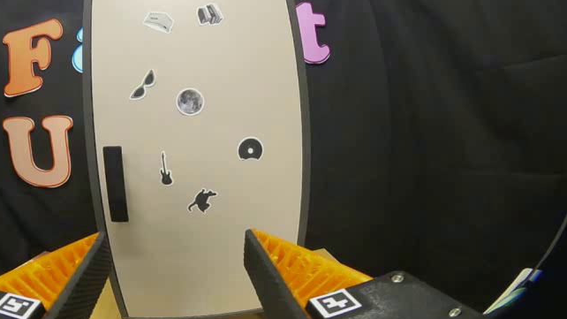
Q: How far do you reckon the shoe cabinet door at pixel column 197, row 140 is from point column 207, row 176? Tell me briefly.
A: They're about 2.9 inches apart.
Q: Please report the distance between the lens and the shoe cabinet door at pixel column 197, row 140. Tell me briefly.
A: Roughly 18.2 inches.
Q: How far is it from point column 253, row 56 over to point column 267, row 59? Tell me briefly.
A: Looks like 1.0 inches.
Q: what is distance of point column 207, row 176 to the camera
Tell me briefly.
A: Approximately 18.9 inches.
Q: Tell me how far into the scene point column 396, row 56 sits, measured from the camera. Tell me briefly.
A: 43.5 inches from the camera.
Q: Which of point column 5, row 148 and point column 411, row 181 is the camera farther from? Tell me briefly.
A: Point column 411, row 181, it's more distant.
